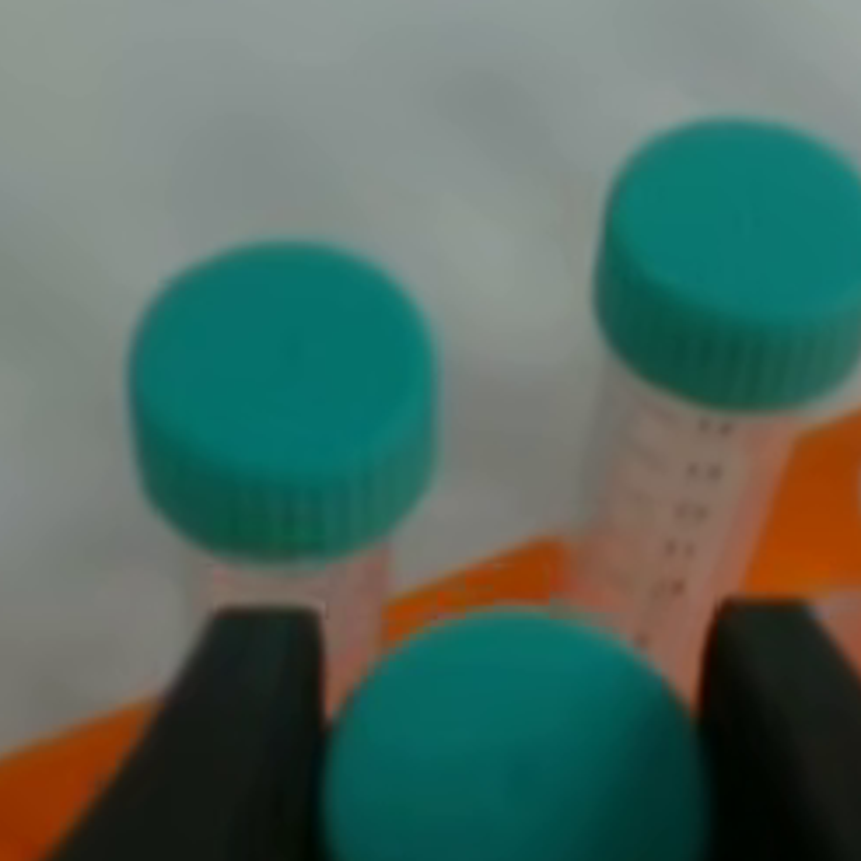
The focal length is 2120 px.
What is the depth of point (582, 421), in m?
0.29
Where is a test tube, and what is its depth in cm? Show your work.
Pixel: (509, 838)
Edge pixels: (323, 838), (705, 838)
Size in pixels = 705 - 323 = 382 px
True size: about 1.9 cm
Distance from the camera = focal length * true size / size in pixels = 2120 * 1.9 / 382 = 10.5 cm
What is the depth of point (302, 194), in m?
0.31
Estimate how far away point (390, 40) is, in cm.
33.7
